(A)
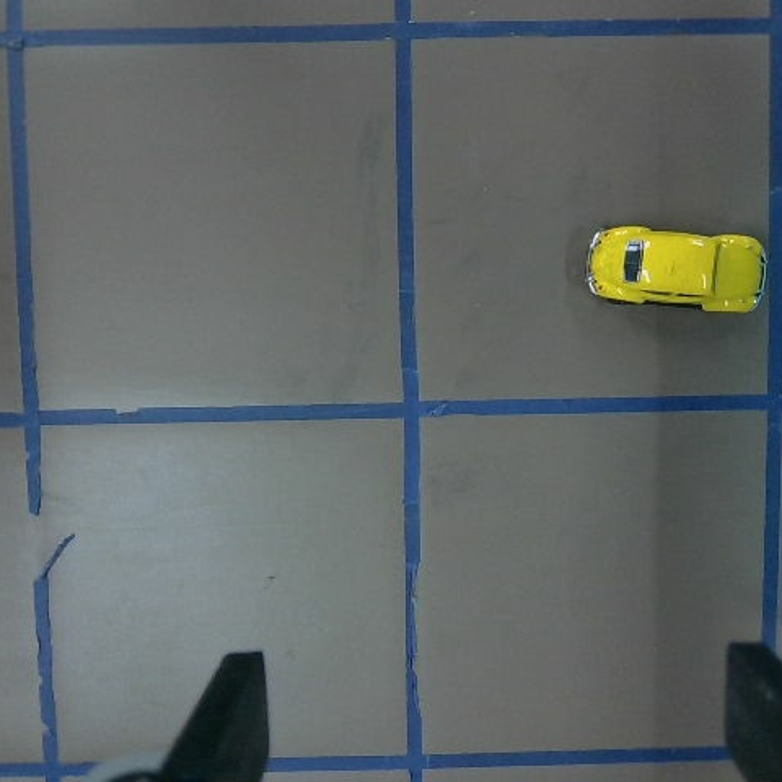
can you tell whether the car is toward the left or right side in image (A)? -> right
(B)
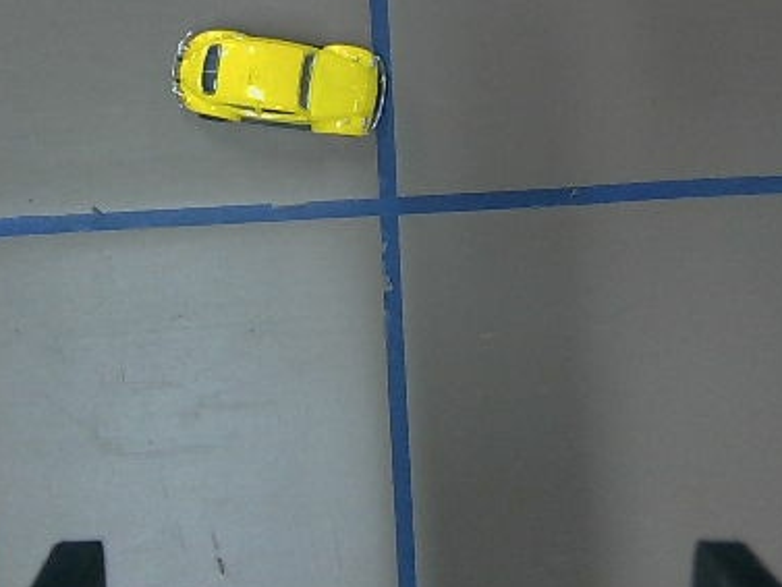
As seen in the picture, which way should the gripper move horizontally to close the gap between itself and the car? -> left
